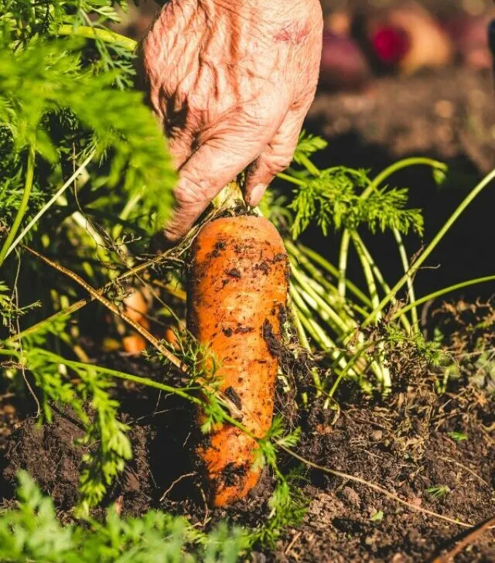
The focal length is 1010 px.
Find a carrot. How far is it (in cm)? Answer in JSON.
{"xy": [238, 339], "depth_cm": 53.5}
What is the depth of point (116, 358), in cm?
63.1
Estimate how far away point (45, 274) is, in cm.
62.2
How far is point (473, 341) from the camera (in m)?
0.604
